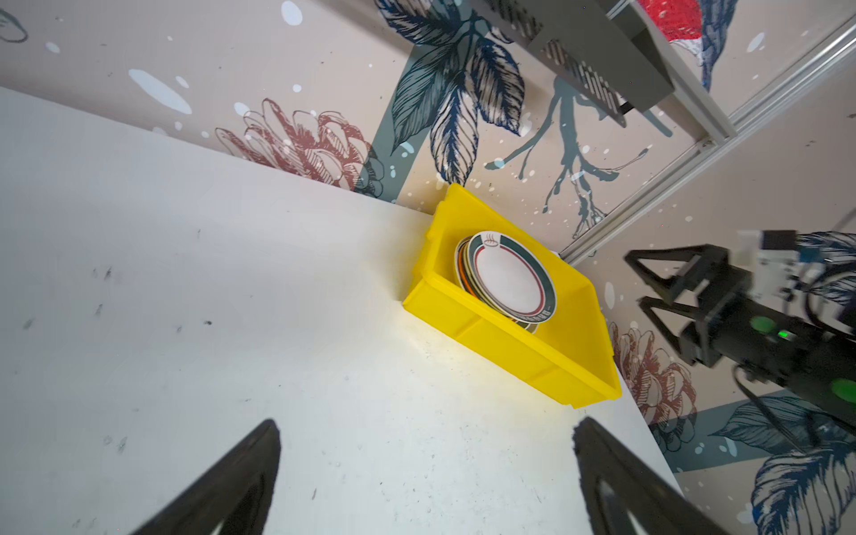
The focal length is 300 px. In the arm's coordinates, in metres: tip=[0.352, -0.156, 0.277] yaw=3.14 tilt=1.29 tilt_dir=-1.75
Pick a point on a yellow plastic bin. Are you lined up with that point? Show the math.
Yellow plastic bin: at (560, 359)
Spot straight below the gripper: (266, 525)
Offset right in the picture ~ 0.324 m
Offset up in the picture ~ 0.178 m
Picture right, in the arm's axes = (cos(yaw), sin(yaw)) = (cos(3.14), sin(3.14)) = (-1.000, 0.002)
Picture up, in the arm's axes = (-sin(yaw), cos(yaw)) = (-0.002, -1.000)
Move = offset right * picture right + offset up * picture up = 0.324 * (-1.000, 0.002) + 0.178 * (-0.002, -1.000) = (-0.324, -0.177) m
Target = tip + move = (0.352, -0.156) + (-0.324, -0.177) = (0.028, -0.333) m
Distance to move = sqrt((-0.324)**2 + (-0.177)**2) = 0.369 m
Lined up (within 0.02 m)? 0.369 >= 0.02, so no
